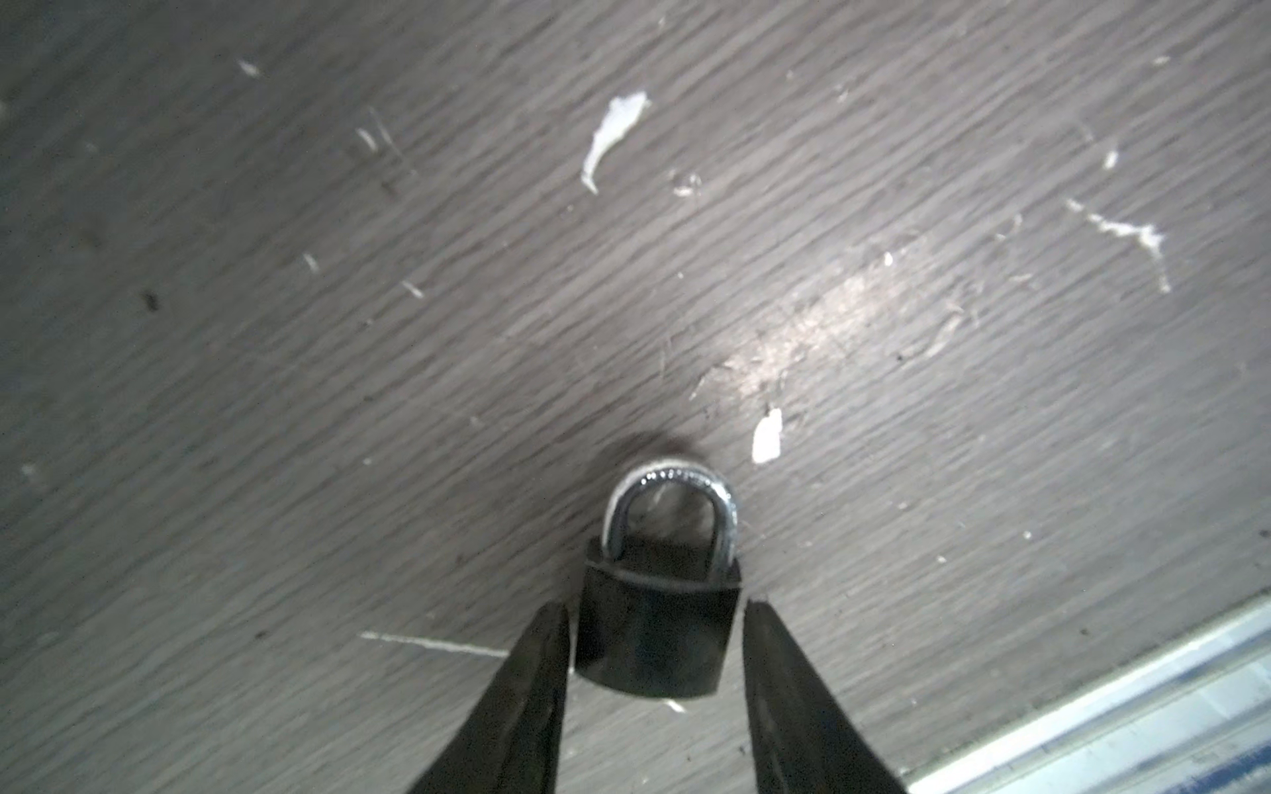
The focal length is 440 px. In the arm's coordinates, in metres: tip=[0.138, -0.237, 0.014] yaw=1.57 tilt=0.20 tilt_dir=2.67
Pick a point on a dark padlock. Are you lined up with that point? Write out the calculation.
Dark padlock: at (659, 632)
Where the gripper would land: (648, 635)
Offset right in the picture ≈ 0.002 m
Offset up in the picture ≈ 0.005 m
Picture right, in the arm's axes = (cos(yaw), sin(yaw)) = (cos(1.57), sin(1.57)) = (0.001, 1.000)
Picture up, in the arm's axes = (-sin(yaw), cos(yaw)) = (-1.000, 0.001)
Move = offset right × picture right + offset up × picture up = 0.002 × (0.001, 1.000) + 0.005 × (-1.000, 0.001) = (-0.005, 0.002) m
Target = tip + move = (0.138, -0.237) + (-0.005, 0.002) = (0.133, -0.235) m
Distance to move = √((-0.005)² + 0.002²) = 0.005 m
Lined up (within 0.02 m)? 0.005 < 0.02, so yes
